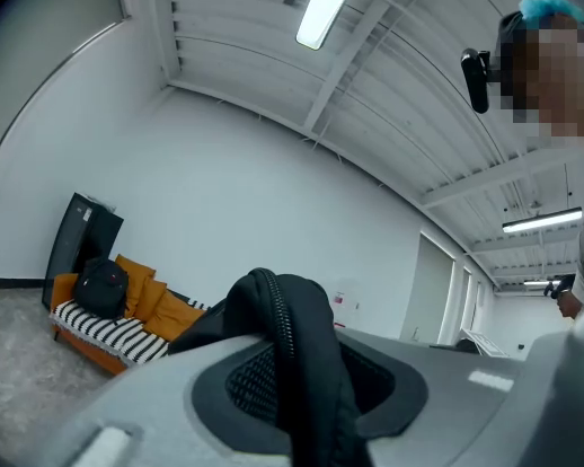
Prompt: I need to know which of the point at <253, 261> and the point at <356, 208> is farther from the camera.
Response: The point at <356, 208>.

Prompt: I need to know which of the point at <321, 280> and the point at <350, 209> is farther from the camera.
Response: The point at <350, 209>.

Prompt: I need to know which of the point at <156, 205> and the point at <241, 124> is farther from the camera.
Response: The point at <241, 124>.

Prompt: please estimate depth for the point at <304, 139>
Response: Roughly 2.11 m.

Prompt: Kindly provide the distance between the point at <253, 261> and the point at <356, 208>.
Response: Roughly 1.46 m.

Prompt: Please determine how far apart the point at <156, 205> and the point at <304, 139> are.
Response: Roughly 1.91 m.

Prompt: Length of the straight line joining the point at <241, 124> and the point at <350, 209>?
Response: Roughly 1.76 m.

